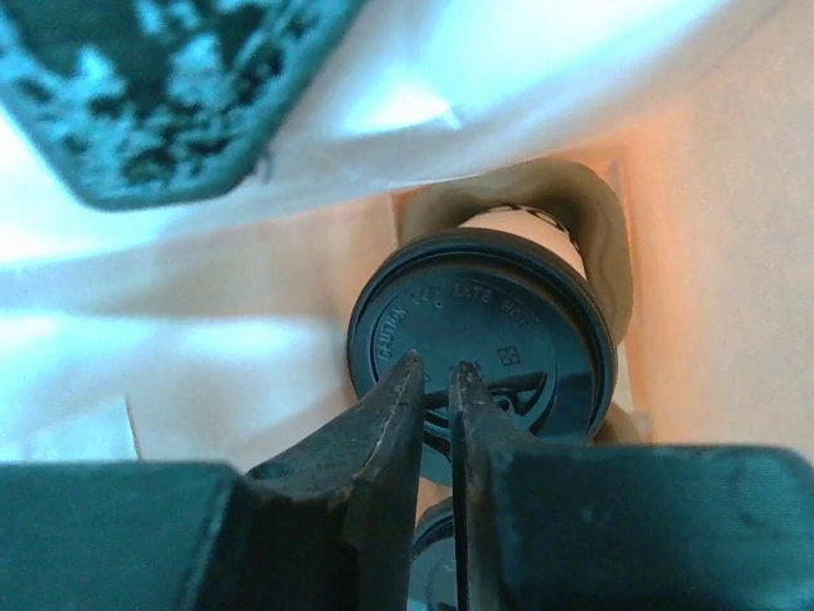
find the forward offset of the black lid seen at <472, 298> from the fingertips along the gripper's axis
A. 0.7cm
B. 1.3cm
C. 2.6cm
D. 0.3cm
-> C
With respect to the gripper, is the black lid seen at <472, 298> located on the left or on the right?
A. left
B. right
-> B
